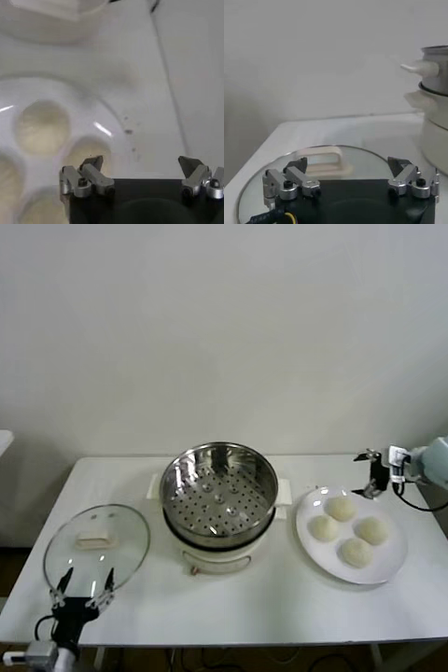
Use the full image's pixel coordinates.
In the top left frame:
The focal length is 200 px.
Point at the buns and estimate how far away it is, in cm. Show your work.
Pixel: (41, 126)
Edges: (42, 100), (42, 155)
Size in the image = 155 - 100 = 55 px
True size ~ 8.9 cm
Distance = focal length * true size / size in the image = 200 * 8.9 / 55 = 32.4 cm
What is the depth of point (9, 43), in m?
0.333
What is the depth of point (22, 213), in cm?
28.7
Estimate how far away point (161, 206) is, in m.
0.130
